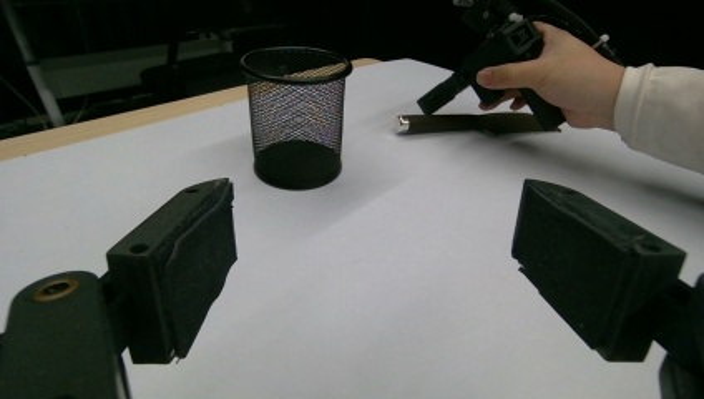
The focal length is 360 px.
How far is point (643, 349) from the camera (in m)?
0.075
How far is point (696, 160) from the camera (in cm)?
29.9
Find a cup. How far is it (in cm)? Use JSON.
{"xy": [283, 137], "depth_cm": 28.8}
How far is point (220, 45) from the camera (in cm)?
156.9
